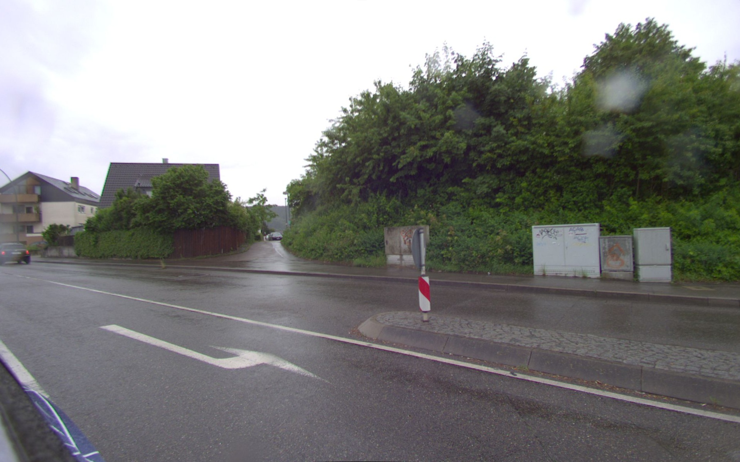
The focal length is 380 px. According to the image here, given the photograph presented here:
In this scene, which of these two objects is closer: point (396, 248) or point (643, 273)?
point (643, 273)

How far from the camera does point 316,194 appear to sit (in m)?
30.3

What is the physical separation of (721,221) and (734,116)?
4616mm

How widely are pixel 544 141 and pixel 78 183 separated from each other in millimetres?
74416

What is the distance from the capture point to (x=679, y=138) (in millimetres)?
12328

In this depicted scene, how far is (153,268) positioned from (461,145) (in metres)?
16.1

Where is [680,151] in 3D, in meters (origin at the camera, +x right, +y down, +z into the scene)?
(10.43, -2.51, 12.69)

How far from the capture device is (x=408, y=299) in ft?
48.6

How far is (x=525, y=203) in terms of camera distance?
15.2 m

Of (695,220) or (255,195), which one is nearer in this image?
(695,220)

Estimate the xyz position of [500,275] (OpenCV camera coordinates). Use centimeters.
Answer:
(451, 149, 1274)

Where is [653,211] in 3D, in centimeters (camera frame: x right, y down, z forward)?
(991, -59, 1317)

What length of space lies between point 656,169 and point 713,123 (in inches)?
85.2

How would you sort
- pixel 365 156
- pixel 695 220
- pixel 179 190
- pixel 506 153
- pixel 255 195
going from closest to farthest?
pixel 695 220
pixel 506 153
pixel 365 156
pixel 179 190
pixel 255 195

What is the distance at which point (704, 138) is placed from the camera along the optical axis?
12334mm

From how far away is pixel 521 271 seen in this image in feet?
40.7

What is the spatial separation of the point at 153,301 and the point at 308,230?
1286cm

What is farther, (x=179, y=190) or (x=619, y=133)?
(x=179, y=190)

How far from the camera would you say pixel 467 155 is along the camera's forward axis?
1625 centimetres

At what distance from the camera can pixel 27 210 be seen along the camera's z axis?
189 ft

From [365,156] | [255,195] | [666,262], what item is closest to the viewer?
[666,262]

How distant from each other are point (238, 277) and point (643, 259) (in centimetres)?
1312

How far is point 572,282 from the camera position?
11361 millimetres
